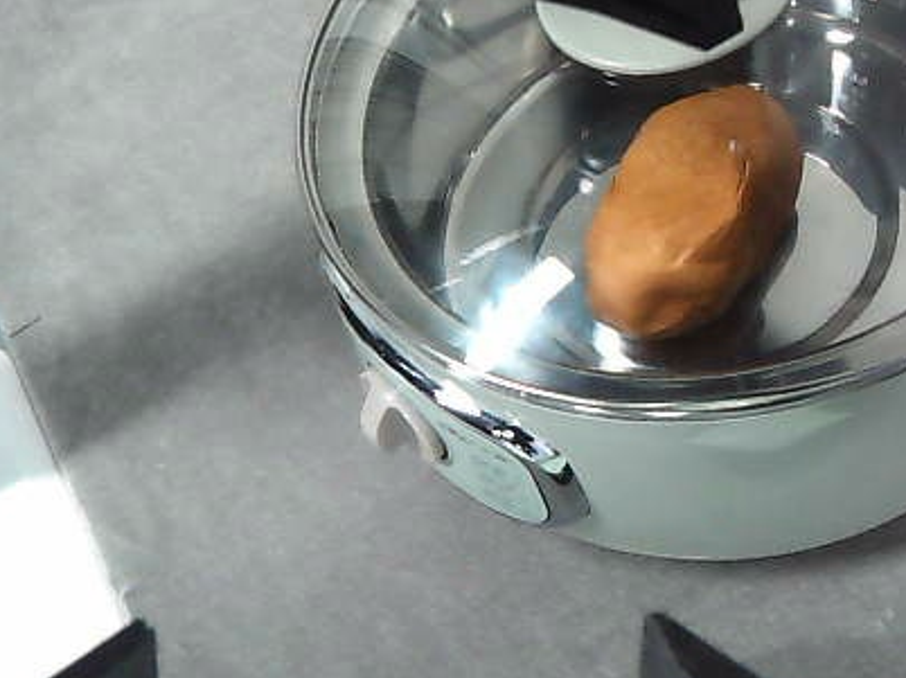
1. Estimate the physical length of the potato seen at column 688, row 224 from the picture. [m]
about 0.089 m
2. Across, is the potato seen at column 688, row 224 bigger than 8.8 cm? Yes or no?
no
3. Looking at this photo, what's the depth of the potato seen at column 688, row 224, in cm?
about 31.6 cm
